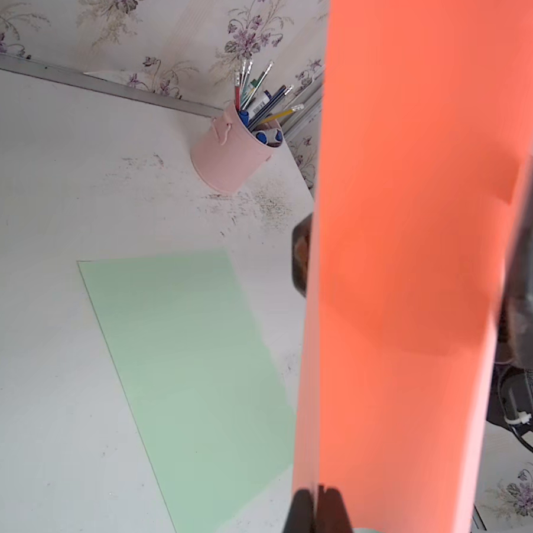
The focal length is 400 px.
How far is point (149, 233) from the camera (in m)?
0.505
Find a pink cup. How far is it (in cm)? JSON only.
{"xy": [229, 152], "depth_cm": 58.3}
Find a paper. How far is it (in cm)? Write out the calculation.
Location: (214, 416)
Edge pixels: (154, 256), (245, 503)
Size in pixels = √((245 − 154)² + (503 − 256)²) = 263 px
Real size ≈ 29.5 cm
Distance = focal length × real size ÷ size in pixels = 400 × 29.5 ÷ 263 = 44.9 cm
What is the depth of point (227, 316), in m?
0.542
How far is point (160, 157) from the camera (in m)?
0.573
